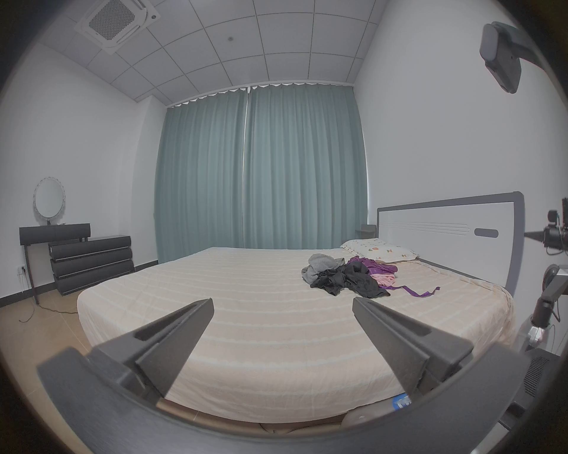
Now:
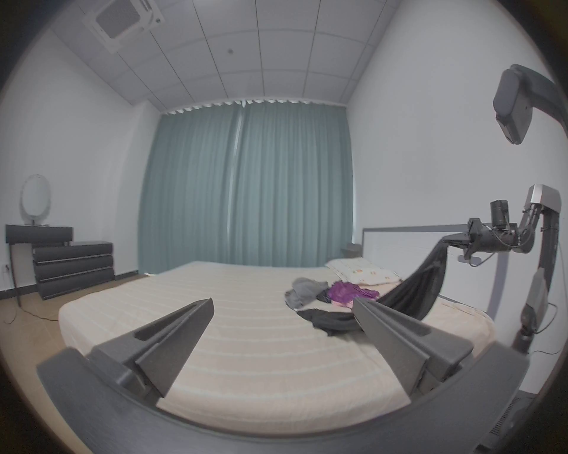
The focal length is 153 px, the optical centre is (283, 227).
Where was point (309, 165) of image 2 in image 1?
[319, 147]
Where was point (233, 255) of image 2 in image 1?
[248, 240]
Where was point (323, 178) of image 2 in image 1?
[334, 159]
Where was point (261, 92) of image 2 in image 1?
[266, 77]
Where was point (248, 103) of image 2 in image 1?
[253, 89]
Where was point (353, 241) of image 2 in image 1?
[368, 222]
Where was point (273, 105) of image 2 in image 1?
[279, 89]
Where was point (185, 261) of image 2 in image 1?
[202, 249]
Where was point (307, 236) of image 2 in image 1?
[321, 218]
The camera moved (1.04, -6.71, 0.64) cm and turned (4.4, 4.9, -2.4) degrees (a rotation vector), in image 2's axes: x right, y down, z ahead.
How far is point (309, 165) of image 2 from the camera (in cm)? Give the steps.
In image 1: (319, 147)
Lens distortion: too large to triangulate
Depth by eye ~ 202.4 cm
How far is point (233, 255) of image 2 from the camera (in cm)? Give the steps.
In image 1: (248, 240)
Lens distortion: small
Without the rotation = (248, 240) rotated by (-4.4, -4.9, 2.4) degrees = (233, 251)
Shift in y = 251 - 255 = -4 px, too small to triangulate
Depth by eye ~ 196.4 cm
